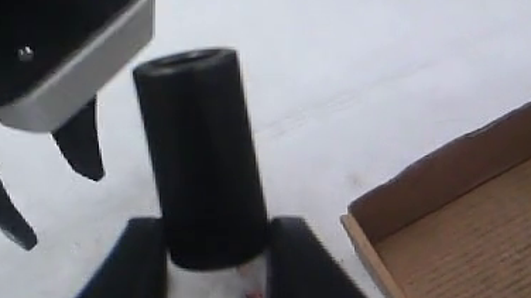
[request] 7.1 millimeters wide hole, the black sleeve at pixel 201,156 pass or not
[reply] No.
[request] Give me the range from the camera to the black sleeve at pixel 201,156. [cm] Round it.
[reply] 11 centimeters.
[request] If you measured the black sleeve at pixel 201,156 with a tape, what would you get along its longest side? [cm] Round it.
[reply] 4 centimeters.
